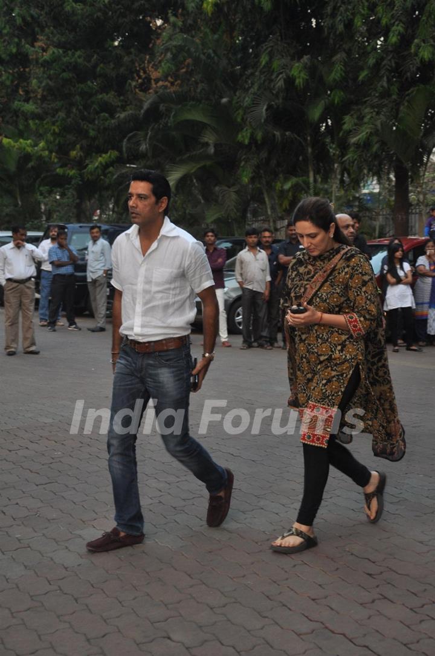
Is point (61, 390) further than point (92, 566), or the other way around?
point (61, 390)

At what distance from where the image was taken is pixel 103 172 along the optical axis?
85.5ft

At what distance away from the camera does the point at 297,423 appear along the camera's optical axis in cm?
787

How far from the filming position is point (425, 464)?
6312 millimetres

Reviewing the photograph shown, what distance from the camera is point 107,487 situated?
5730mm

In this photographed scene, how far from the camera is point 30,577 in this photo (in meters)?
4.21

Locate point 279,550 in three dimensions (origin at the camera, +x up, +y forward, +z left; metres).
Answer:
(-1.14, 4.48, -0.32)

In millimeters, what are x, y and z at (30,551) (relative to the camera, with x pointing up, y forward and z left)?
(-1171, 4566, 979)

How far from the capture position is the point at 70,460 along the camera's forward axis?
6438mm

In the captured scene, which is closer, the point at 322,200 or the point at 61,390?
the point at 322,200

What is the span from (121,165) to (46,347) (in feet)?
42.2

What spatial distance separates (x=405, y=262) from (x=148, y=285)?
9400 millimetres

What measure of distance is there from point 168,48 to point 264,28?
11.0ft

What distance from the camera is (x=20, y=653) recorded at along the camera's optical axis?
11.2ft

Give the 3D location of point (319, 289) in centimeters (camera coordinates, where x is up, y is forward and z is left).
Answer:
(19, 443, -52)

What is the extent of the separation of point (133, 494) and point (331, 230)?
67.8 inches

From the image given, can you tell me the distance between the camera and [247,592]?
400 cm

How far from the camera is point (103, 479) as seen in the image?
5926mm

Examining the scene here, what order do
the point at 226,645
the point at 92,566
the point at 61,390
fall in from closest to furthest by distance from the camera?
1. the point at 226,645
2. the point at 92,566
3. the point at 61,390

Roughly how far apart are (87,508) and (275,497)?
3.82ft

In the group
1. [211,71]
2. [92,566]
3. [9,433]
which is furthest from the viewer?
[211,71]

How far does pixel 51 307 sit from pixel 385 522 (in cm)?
1173

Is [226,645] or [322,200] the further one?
[322,200]
